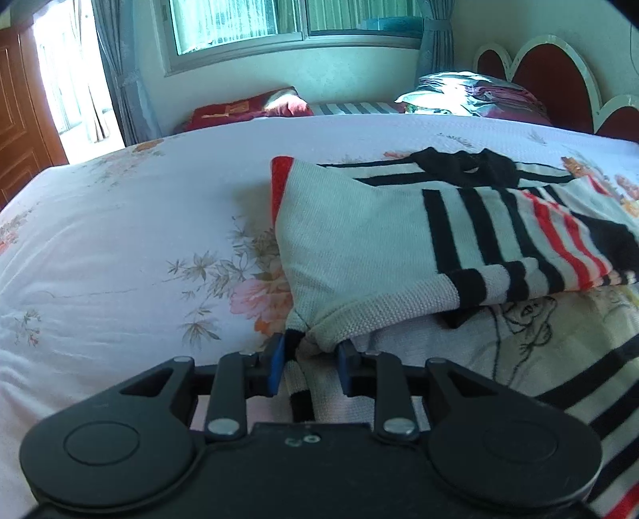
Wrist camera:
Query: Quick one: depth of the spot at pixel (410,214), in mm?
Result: Approximately 230 millimeters.
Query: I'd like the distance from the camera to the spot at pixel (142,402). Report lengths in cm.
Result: Estimated at 6.2 centimeters.
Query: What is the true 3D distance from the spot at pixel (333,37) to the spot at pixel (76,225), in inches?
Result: Somewhere around 70.9 inches.
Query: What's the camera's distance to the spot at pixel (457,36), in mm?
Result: About 1291 millimeters from the camera.
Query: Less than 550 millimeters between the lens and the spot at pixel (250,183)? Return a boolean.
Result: true
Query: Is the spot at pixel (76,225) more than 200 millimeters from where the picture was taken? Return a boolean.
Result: true
